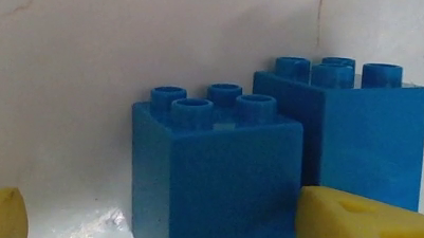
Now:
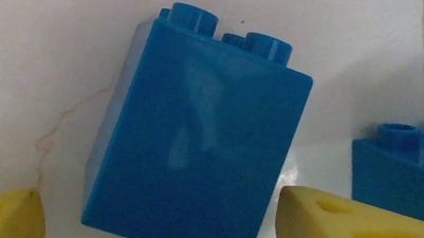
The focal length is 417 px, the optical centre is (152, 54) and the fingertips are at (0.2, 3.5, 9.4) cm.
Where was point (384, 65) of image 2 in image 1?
[285, 5]
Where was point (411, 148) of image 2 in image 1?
[302, 73]
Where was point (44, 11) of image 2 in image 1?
out of view
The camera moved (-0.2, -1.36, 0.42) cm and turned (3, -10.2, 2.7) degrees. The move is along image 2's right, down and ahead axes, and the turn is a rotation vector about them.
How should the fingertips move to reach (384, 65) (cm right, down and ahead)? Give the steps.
Match in image 1: (285, 5)
Lens distortion: small
Corrected for the turn = (285, 5) rotated by (-3, 10.2, -2.7) degrees = (369, 16)
Shift in y = 16 - 65 = -49 px
Pixels from centre = 16 - 54 = -38 px
Depth = (focal length * move down - pixels from centre * move ahead) / shift = (417 * (-1.36) - (-38) * 0.42) / (-49) = (-567.12 - (-15.96)) / (-49) = -551.16 / (-49) = 11.2 cm
Right of the camera = (x - centre x) * depth / focal length = (384 - 152) * 11.2 / 417 = 6.2 cm
Down from the camera = (y - centre y) * depth / focal length = (65 - 54) * 11.2 / 417 = 0.3 cm
From the fingertips = (right, down, depth) - fingertips = (6.2, 0.3, 11.2) - (0.2, 3.5, 9.4) = (6.0, -3.2, 1.8) cm
Between the fingers? no
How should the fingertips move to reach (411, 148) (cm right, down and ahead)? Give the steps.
Match in image 1: (302, 73)
Lens distortion: small
Corrected for the turn = (302, 73) rotated by (-3, 10.2, -2.7) degrees = (395, 88)
Shift in y = 88 - 148 = -60 px
Pixels from centre = 88 - 54 = 34 px
Depth = (focal length * move down - pixels from centre * move ahead) / shift = (417 * (-1.36) - 34 * 0.42) / (-60) = (-567.12 - 14.28) / (-60) = -581.4 / (-60) = 9.7 cm
Right of the camera = (x - centre x) * depth / focal length = (411 - 152) * 9.7 / 417 = 6.0 cm
Down from the camera = (y - centre y) * depth / focal length = (148 - 54) * 9.7 / 417 = 2.2 cm
From the fingertips = (right, down, depth) - fingertips = (6.0, 2.2, 9.7) - (0.2, 3.5, 9.4) = (5.8, -1.3, 0.3) cm
Between the fingers? no
